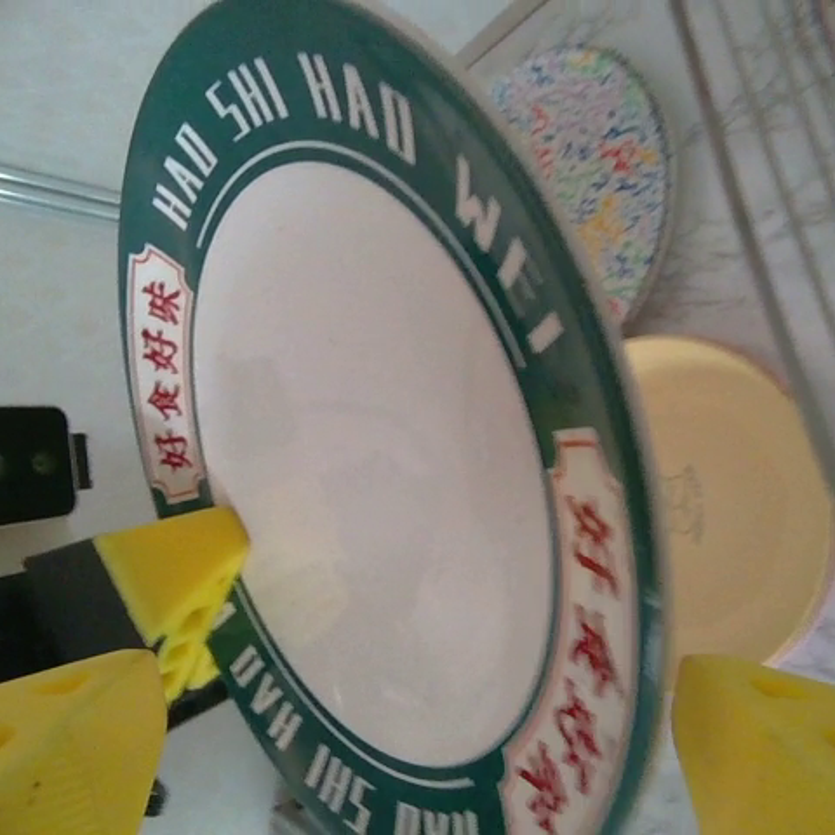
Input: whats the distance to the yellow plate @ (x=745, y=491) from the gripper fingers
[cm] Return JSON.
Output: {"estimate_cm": 32.7}
